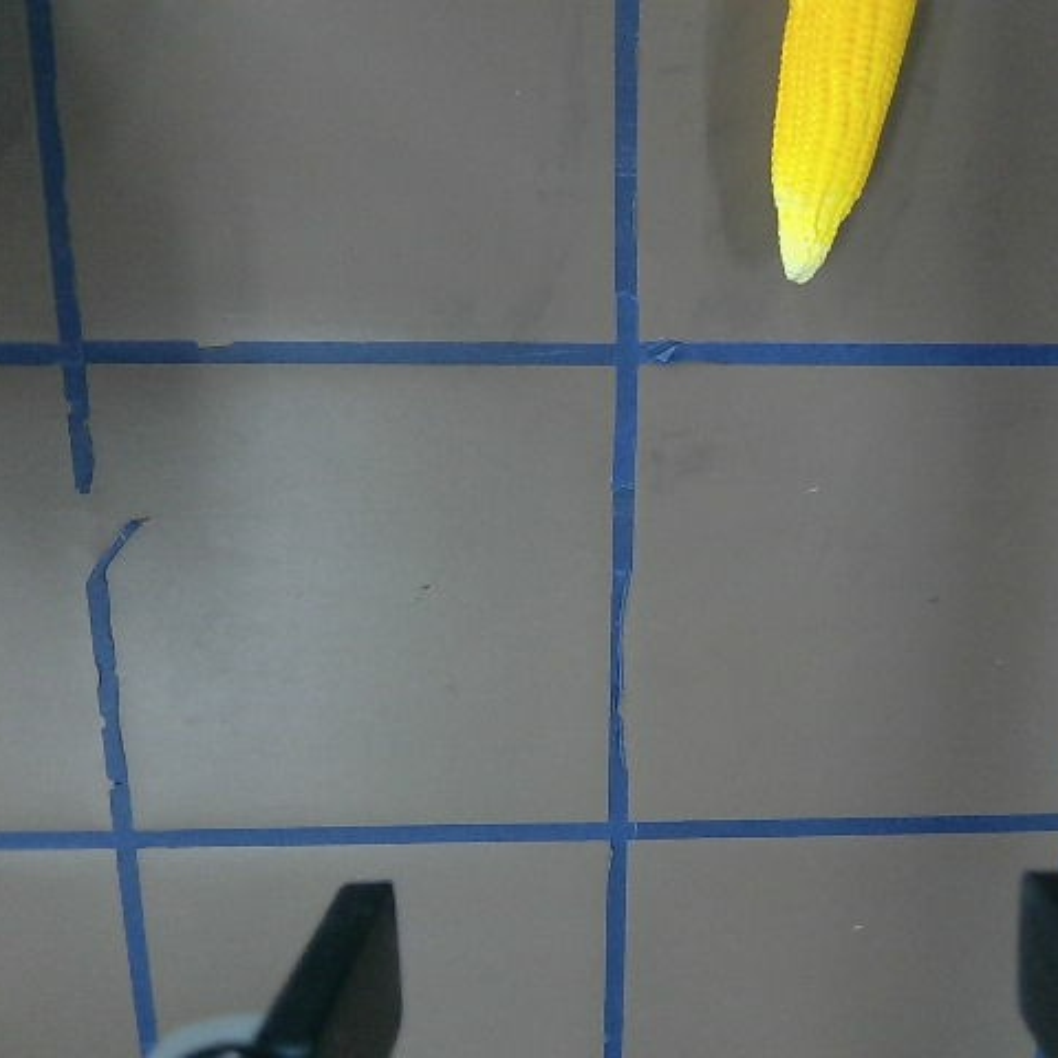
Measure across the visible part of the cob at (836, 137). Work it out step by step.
Real span ≈ 4.1 cm
Endpoints: (775, 127), (875, 144)
Apparent span = √((875 - 775)² + (144 - 127)²) = 101 px
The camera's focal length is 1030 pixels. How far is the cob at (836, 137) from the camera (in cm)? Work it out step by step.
Depth = focal length · real span / apparent span = 1030 · 4.1 / 101 = 41.8 cm
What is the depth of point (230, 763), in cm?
50.5
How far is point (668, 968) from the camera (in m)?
0.546
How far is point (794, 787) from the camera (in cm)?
52.4
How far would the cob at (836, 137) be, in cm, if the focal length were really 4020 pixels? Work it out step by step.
Depth = focal length · real span / apparent span = 4020 · 4.1 / 101 = 163.2 cm
